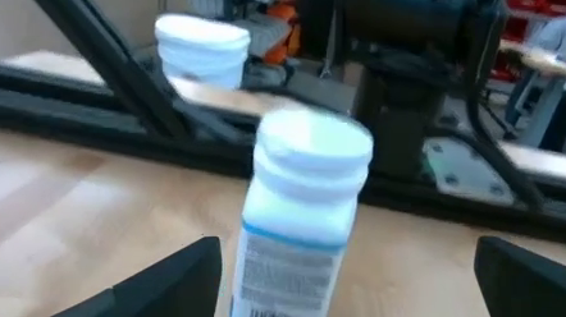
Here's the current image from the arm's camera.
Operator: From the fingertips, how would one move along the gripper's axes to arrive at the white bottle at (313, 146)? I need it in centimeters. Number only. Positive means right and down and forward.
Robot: [-0.9, -2.2, +2.4]
